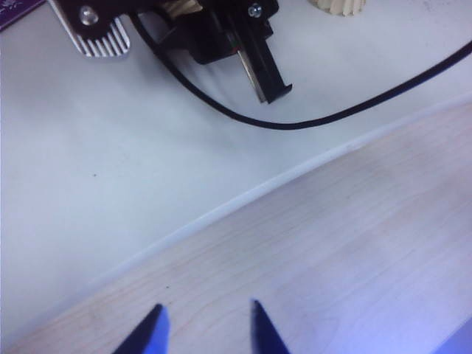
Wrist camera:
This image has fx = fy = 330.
Q: Is the purple tag rightward of where the gripper currently is? Reply YES or NO.
A: NO.
Q: Quick check: fingertips to the purple tag, along the approach axis, how far (millimetres)?
A: 211
Q: In the wrist camera image, does the gripper need to move up or down to point straight at the purple tag?
A: up
